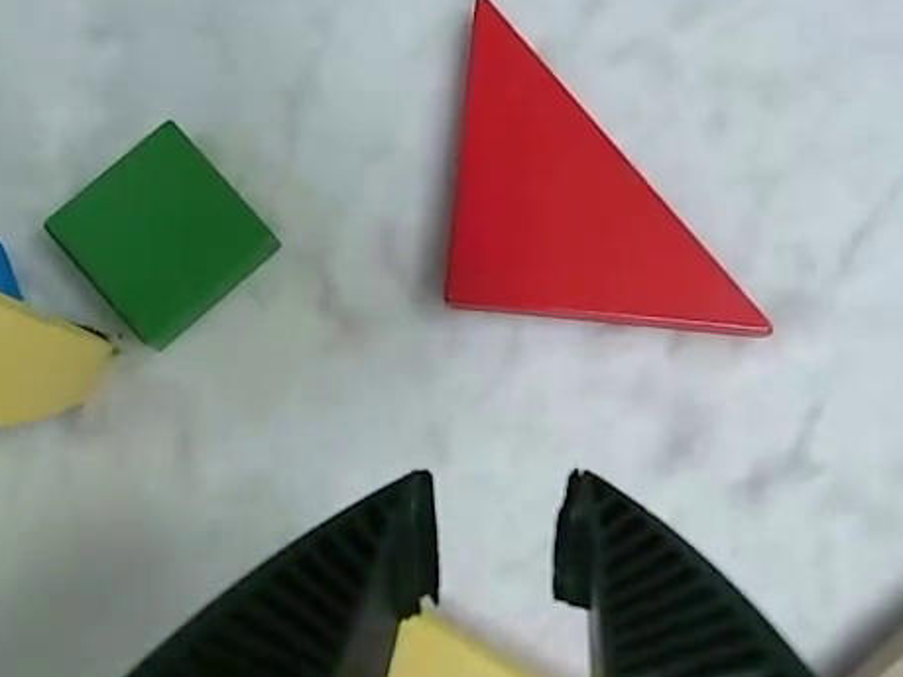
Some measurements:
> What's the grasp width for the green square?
34 millimetres
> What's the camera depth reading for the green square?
187 millimetres
